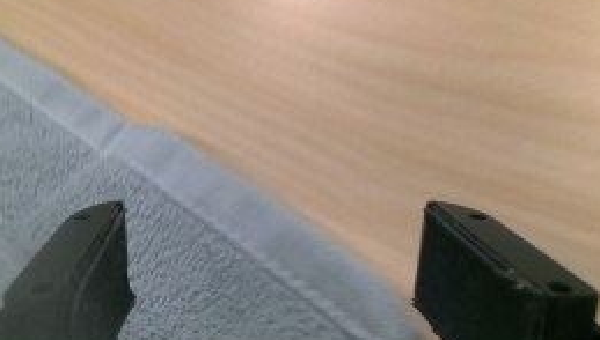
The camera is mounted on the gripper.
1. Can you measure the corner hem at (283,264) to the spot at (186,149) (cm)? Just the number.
5.1
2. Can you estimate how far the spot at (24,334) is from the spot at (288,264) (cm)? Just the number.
8.2
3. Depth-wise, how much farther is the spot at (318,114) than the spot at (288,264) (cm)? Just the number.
2.9
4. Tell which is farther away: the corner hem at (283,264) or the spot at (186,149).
spot at (186,149)
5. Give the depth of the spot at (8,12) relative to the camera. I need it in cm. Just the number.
20.6
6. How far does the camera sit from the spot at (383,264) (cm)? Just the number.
13.6
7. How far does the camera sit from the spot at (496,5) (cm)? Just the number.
18.7
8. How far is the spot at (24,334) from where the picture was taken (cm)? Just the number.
6.0
